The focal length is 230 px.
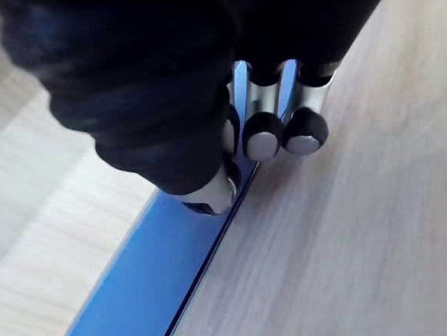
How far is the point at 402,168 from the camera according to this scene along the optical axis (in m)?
0.101

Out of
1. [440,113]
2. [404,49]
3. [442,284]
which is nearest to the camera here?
[442,284]

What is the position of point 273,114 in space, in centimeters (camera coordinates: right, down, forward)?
(2.6, -2.8, 12.4)

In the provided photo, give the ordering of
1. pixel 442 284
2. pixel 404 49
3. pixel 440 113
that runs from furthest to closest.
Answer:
1. pixel 404 49
2. pixel 440 113
3. pixel 442 284

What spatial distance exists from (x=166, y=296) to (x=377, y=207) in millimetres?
122

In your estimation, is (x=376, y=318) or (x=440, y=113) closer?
(x=376, y=318)

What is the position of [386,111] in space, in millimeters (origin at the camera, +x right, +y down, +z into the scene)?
(83, -29, 120)

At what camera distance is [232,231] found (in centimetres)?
14.9

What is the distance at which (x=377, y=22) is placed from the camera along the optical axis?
156 millimetres

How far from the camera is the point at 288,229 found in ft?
0.401

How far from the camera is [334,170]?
12.2 cm

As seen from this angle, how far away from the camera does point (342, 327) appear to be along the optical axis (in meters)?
0.085

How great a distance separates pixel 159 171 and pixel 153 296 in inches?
3.91

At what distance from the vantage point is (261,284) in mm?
117

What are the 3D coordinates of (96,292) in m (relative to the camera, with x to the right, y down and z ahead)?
(-0.067, 0.066, 0.117)

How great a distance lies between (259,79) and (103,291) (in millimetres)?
136

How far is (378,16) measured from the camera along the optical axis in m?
0.158

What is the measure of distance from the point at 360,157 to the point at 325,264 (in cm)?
5.6

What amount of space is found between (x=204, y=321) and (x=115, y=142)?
4.68 inches

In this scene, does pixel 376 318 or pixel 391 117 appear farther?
pixel 391 117

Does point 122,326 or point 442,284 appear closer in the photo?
point 442,284

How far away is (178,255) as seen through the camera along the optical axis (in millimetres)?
140

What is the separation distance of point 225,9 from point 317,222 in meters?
0.099
